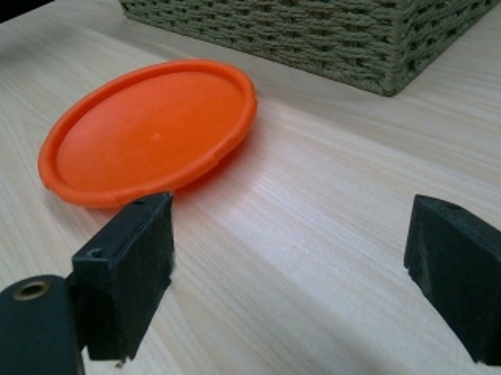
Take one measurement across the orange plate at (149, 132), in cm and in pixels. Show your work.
True size ≈ 14.4 cm
Opposite edges: (37, 166), (254, 98)
Size in the image = √((254 - 37)² + (166 - 98)²) = 227 px
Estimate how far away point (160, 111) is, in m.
0.256
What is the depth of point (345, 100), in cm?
23.7
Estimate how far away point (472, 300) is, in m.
0.072
